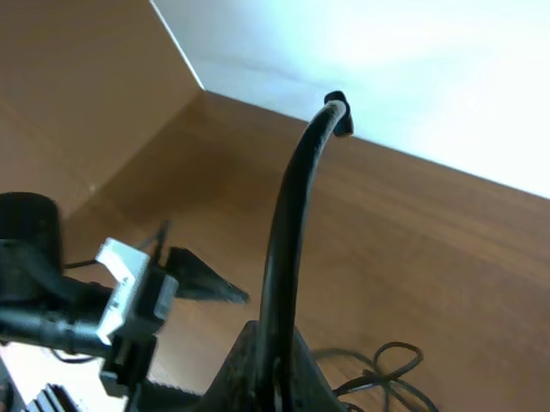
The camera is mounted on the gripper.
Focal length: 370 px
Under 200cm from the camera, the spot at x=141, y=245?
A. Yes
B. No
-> A. Yes
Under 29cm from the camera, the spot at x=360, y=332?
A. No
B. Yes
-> A. No
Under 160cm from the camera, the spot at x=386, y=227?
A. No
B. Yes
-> B. Yes
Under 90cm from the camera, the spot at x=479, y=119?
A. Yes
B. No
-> A. Yes
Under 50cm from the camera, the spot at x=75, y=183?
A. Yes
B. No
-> B. No
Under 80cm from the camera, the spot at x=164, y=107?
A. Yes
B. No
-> B. No
